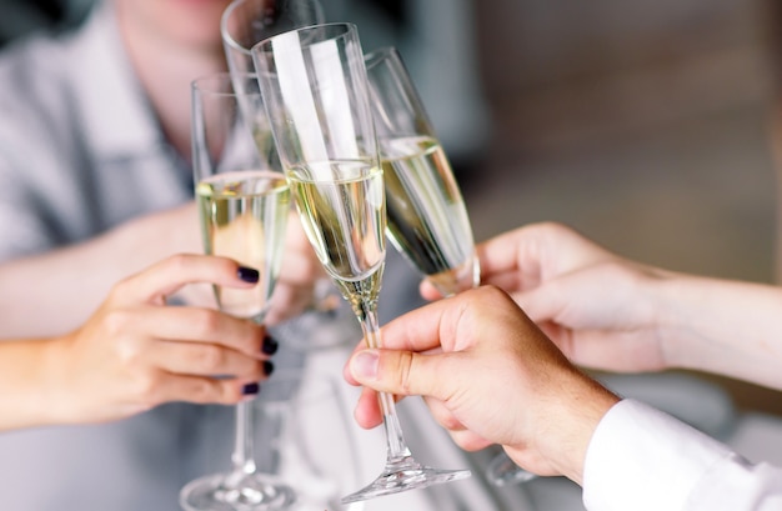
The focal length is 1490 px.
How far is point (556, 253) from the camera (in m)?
0.916
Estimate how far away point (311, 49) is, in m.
0.683
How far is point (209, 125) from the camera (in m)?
0.828
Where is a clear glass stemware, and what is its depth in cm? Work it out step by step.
Pixel: (339, 193)
Edge pixels: (301, 31), (406, 489)
Size in pixels = √((406 - 301)² + (489 - 31)²) = 470 px
Actual size ≈ 22.0 cm
Depth = focal length · actual size / size in pixels = 1490 · 22.0 / 470 = 69.7 cm
